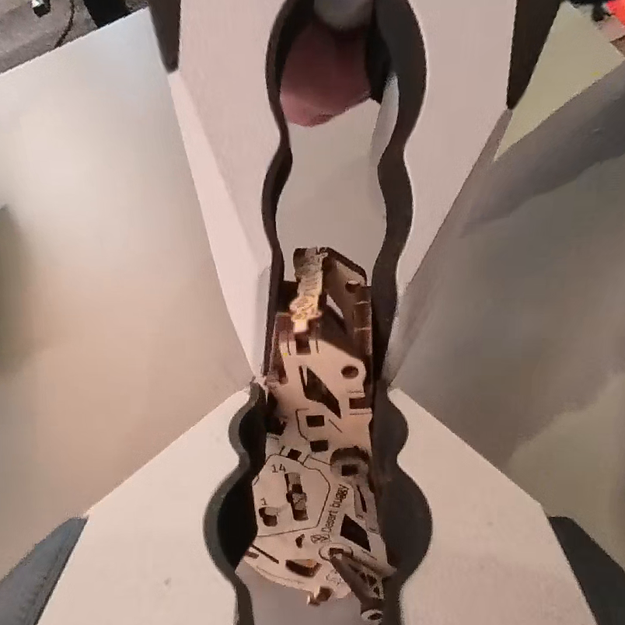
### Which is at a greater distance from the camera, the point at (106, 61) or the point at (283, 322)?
The point at (106, 61)

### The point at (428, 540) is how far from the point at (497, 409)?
14.8 centimetres

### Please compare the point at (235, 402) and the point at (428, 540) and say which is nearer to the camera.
The point at (428, 540)

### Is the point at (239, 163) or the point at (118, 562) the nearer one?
The point at (118, 562)

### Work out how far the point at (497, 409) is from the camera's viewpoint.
22.3 centimetres

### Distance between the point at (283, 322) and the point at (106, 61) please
39.8 centimetres

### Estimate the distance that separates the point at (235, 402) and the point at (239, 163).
5.0 centimetres

